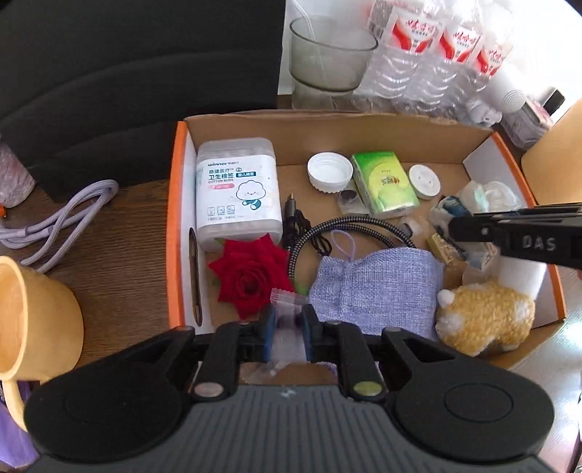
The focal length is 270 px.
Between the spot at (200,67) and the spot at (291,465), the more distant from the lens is the spot at (200,67).
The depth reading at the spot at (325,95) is twenty-four centimetres.
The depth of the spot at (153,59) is thirteen centimetres.
